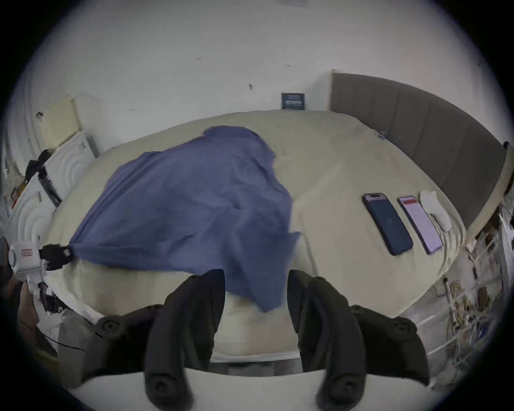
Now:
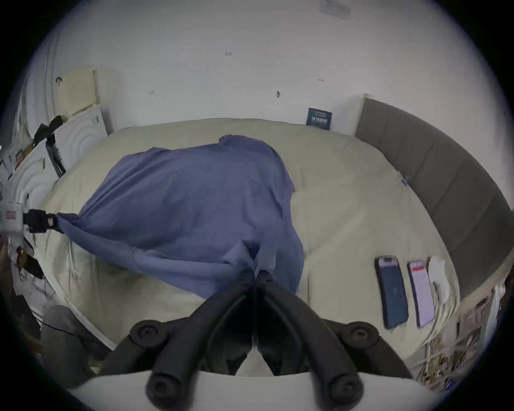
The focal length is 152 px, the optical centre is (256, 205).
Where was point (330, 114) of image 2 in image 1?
[302, 95]
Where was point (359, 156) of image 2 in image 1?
[334, 124]
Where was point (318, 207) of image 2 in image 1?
[299, 165]
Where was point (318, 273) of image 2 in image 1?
[309, 213]
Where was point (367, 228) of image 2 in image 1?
[349, 175]
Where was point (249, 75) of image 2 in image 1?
[220, 74]
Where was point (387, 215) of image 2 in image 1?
[367, 163]
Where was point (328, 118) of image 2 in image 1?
[301, 99]
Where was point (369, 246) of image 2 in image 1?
[353, 188]
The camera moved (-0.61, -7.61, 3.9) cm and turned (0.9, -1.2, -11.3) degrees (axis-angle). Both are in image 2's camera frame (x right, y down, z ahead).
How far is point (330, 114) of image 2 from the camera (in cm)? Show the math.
Same point in image 1: (302, 95)
Lens distortion: too large to triangulate
Depth ≈ 86.9 cm
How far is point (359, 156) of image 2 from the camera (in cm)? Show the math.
Same point in image 1: (334, 124)
Lens distortion: too large to triangulate
Depth ≈ 54.1 cm
